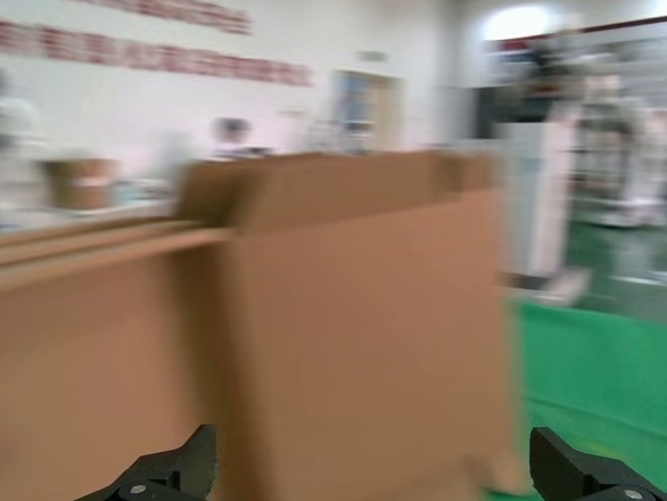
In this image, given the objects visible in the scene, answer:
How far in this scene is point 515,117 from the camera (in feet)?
7.399

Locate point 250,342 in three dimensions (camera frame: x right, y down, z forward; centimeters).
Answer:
(-6.1, 6.7, 32.8)

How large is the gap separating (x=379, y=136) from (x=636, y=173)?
3.258 meters

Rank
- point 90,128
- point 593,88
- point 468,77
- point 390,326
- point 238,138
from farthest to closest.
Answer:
point 468,77, point 238,138, point 90,128, point 593,88, point 390,326

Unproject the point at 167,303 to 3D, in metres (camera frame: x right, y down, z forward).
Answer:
(-0.117, 0.038, 0.316)

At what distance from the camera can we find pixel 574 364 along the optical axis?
59.5 cm

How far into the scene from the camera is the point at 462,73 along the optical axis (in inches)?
252.19

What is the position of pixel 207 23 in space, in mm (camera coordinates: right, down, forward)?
(-1349, -2437, 4775)

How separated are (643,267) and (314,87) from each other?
164.76 inches

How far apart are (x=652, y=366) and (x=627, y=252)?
3690mm

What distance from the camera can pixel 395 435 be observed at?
39.4 centimetres

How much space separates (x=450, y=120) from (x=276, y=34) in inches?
123.00

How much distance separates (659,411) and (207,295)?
50.7 centimetres

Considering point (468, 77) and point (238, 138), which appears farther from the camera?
point (468, 77)

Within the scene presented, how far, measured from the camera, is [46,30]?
384.0 cm

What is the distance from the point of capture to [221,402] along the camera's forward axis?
13.75 inches

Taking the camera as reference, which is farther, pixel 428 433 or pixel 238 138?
pixel 238 138

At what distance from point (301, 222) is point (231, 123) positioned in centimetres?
516.8

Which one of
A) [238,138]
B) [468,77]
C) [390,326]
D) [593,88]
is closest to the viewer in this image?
[390,326]

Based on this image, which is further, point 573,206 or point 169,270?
point 573,206

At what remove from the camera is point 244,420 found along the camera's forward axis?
34.4cm

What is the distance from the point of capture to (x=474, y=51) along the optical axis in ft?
20.526

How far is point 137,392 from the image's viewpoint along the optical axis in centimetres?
30.4
